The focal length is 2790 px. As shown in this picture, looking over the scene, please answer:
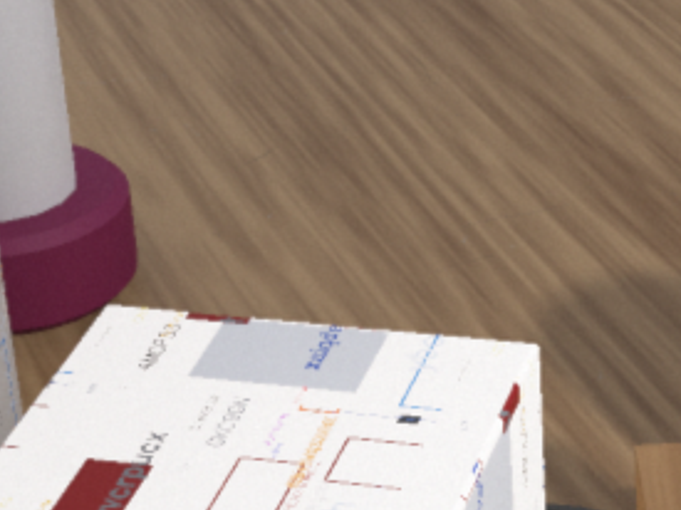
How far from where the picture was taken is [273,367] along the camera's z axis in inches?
17.37

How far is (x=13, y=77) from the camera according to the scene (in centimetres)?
87.7

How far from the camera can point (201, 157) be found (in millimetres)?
1009

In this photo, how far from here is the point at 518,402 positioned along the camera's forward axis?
0.433m
